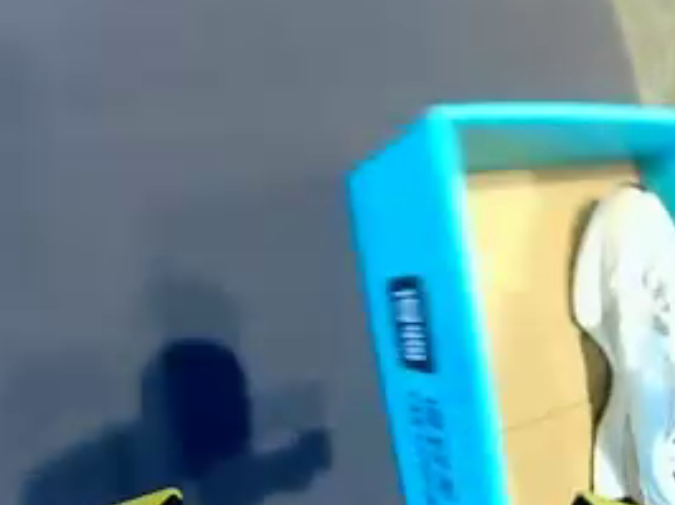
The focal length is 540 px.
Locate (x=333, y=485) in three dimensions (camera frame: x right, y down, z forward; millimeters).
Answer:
(-5, 165, 354)

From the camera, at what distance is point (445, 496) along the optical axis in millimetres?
294

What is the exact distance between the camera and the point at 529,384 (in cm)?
40.3

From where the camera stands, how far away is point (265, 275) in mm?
359

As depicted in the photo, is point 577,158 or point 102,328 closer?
point 102,328

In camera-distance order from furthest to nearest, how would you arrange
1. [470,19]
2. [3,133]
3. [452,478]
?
[470,19] → [3,133] → [452,478]

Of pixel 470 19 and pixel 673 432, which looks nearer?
pixel 673 432

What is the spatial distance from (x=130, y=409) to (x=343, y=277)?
0.173m

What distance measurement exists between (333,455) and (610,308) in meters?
0.244

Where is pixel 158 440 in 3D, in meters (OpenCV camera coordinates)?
(-0.121, 0.122, 0.326)

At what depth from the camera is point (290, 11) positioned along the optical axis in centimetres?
38.4

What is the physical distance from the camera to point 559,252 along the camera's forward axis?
42.3 cm

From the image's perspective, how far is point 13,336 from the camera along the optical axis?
1.007ft

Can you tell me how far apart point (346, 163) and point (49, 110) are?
0.719ft

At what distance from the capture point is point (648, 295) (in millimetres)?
359

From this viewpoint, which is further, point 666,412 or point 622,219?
point 622,219

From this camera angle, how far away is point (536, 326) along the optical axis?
1.343 ft

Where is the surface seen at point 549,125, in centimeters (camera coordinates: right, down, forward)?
(12.0, -7.5, 28.5)

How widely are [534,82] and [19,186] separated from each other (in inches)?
16.68

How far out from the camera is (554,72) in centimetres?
45.0

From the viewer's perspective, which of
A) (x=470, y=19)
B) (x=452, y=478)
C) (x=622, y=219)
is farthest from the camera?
(x=470, y=19)

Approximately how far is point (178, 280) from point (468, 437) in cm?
20.7

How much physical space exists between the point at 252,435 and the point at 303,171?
0.609ft
